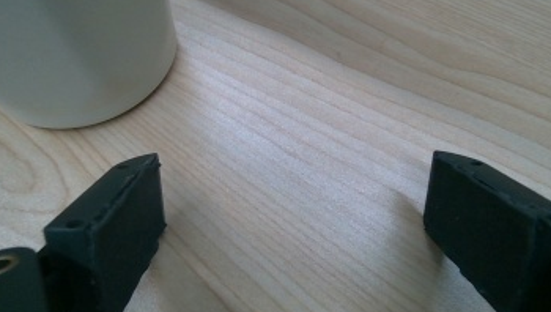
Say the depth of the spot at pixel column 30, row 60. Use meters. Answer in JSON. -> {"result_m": 0.084}
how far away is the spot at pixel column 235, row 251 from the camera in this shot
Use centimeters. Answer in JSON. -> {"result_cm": 9.9}
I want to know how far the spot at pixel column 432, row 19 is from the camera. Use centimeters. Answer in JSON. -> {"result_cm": 14.7}
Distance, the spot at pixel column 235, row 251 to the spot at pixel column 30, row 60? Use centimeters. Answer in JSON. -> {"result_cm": 7.4}
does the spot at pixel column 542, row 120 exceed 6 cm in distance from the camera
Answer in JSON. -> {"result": true}
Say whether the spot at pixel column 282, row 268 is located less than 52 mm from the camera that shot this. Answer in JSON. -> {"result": false}
